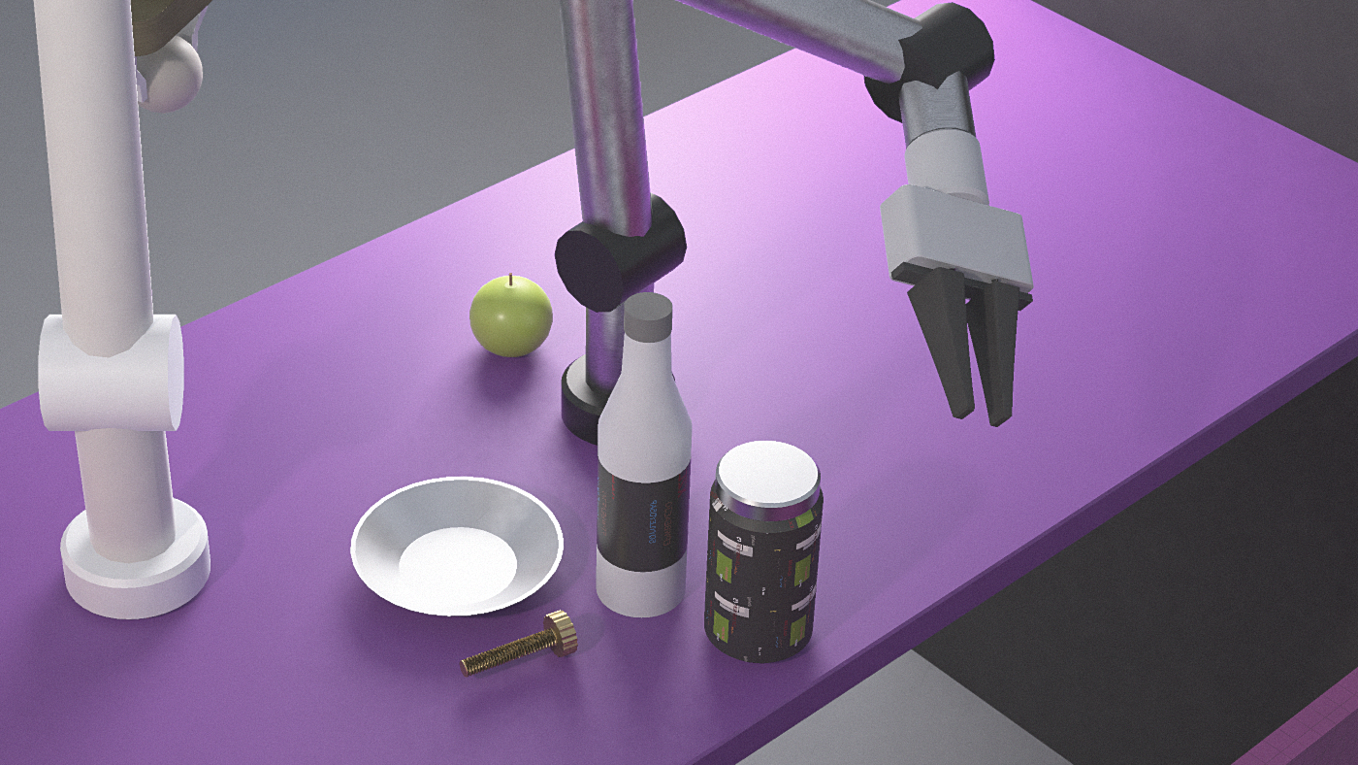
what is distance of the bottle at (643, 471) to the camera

164 centimetres

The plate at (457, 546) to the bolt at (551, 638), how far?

12 centimetres

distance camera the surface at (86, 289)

157 centimetres

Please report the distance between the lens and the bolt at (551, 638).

167 centimetres

